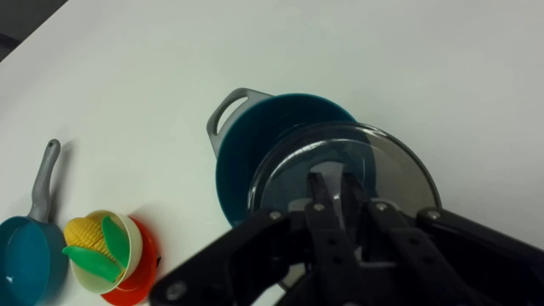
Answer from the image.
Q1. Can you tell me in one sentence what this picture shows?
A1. A black gripper is over a clear lid that partly covers a teal pot on a white surface, with a small blue pan and a cream bowl holding toy corn off to the left.

Q2. Is the grey loop handle at pixel (256,97) less than 12cm away from where the picture was taken? Return JSON.
A2. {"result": false}

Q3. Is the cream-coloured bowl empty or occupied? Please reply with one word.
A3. Occupied

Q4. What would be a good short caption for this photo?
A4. Robot gripper with toy cookware

